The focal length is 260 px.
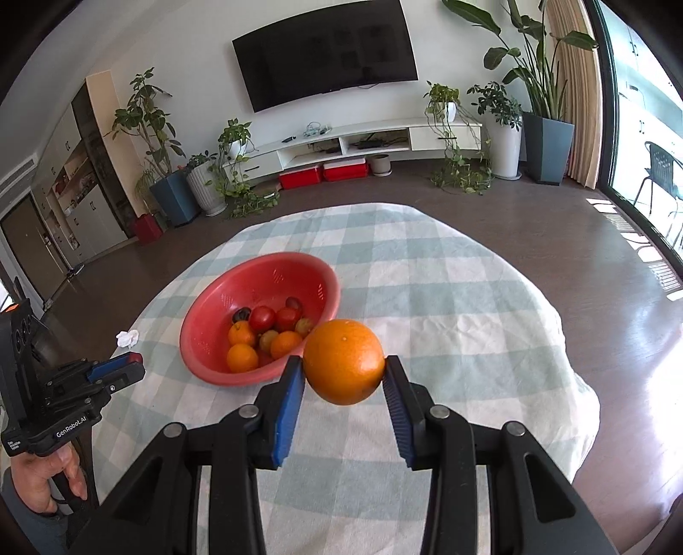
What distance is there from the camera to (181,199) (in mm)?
2057

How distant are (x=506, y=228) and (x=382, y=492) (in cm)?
141.3

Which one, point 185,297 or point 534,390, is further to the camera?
point 185,297

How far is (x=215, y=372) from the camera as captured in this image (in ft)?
0.715

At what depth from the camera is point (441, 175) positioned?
168.4cm

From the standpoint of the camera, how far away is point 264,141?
1.952 meters

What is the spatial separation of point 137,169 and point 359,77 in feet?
8.440

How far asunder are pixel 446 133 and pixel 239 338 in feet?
5.948

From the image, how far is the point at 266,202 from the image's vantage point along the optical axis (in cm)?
192.0

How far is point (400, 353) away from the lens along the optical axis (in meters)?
0.262

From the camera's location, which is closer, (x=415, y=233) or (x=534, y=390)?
(x=534, y=390)

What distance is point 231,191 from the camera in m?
1.978

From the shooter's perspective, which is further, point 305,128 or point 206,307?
point 305,128

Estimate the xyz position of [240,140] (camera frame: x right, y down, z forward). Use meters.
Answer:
(-0.843, -1.291, 1.768)

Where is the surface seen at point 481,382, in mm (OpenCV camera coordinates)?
(133, 81, 215)

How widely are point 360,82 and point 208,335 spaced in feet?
6.883

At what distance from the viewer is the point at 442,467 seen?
0.182ft
